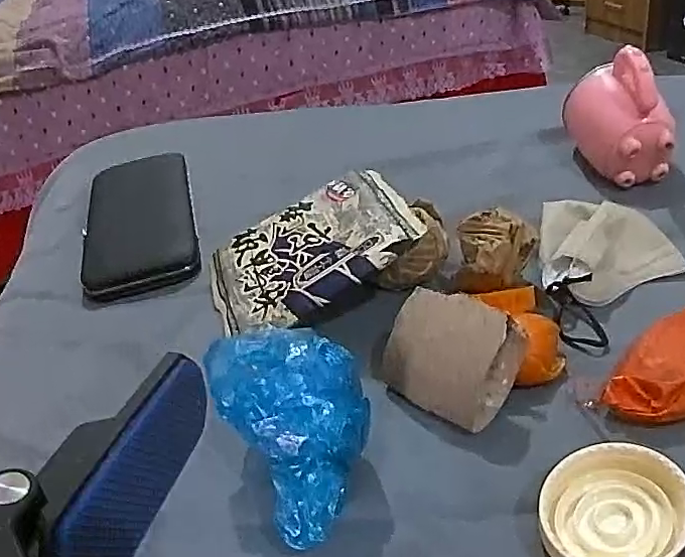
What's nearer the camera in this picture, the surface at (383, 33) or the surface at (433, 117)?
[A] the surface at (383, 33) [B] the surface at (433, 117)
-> [B]
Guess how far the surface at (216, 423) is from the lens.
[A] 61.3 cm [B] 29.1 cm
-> [B]
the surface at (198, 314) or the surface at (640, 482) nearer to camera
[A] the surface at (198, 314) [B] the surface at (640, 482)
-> [B]
